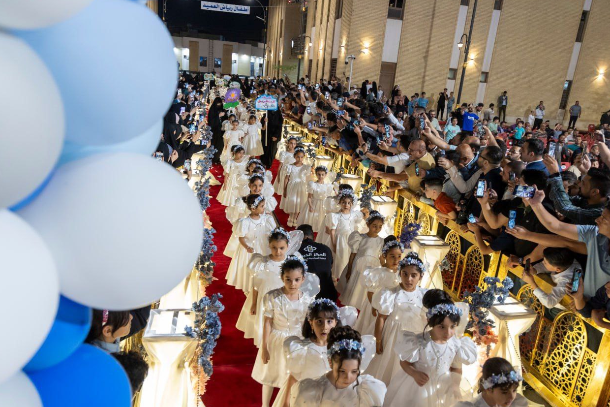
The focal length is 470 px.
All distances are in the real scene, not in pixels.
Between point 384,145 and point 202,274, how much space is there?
3720mm

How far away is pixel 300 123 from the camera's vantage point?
53.3 ft

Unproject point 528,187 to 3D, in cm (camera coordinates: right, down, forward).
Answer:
(190, -13, 399)

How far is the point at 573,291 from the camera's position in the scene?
3760 millimetres

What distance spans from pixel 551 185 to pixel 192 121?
9.83 m

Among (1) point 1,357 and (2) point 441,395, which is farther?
(2) point 441,395

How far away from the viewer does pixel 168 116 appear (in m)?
8.57

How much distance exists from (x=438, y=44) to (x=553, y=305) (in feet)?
77.2

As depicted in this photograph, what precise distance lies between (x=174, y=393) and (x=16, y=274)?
2437 millimetres

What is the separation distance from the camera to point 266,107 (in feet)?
38.0

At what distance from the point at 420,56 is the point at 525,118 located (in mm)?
7673

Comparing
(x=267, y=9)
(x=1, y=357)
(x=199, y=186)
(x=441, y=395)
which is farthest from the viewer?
(x=267, y=9)

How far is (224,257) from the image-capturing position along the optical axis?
7.77 meters

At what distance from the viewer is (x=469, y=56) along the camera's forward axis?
25.5 metres

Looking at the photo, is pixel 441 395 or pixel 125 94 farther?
pixel 441 395

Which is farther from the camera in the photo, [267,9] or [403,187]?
[267,9]

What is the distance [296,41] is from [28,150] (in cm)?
4483

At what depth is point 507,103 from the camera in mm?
26900

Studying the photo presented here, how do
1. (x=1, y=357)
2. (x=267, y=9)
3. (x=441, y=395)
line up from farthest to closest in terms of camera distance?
(x=267, y=9) → (x=441, y=395) → (x=1, y=357)

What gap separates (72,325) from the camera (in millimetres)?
1629

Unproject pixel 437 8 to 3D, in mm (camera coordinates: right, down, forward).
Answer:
(6896, -10159, 24365)

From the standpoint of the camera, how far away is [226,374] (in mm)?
4721

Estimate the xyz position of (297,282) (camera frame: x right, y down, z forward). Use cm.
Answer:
(-6, 71, 421)
